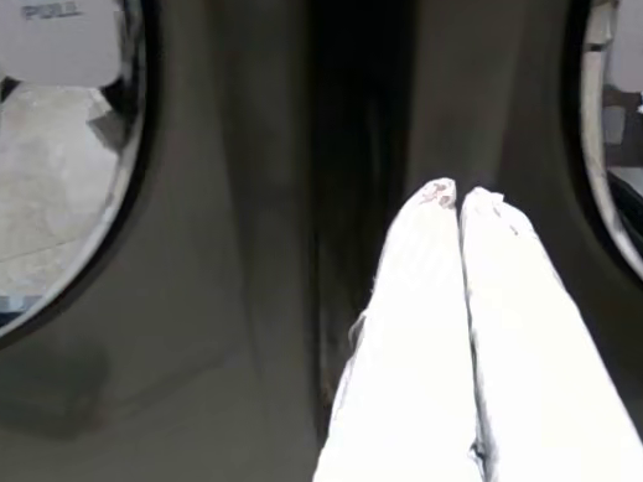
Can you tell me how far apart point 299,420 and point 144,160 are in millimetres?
298

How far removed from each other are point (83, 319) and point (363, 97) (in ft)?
0.706

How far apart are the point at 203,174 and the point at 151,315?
0.400ft

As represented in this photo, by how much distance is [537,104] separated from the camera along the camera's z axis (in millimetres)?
378

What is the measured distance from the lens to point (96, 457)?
629 mm

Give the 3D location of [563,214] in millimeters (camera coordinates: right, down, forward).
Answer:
(131, -14, 429)

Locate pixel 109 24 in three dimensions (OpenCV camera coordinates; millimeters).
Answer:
(-88, -91, 351)

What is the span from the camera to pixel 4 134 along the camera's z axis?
387 mm

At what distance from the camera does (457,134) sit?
1.332 ft

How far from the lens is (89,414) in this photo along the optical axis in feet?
1.911

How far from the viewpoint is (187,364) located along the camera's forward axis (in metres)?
0.547

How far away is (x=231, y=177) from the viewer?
429 millimetres

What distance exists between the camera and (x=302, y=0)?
37.8 cm

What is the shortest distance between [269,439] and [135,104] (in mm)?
339

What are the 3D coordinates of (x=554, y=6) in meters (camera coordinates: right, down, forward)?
(0.100, -0.100, 0.341)

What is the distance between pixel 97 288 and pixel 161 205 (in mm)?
79

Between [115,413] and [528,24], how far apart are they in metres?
0.396

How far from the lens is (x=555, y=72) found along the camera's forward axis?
36.5cm
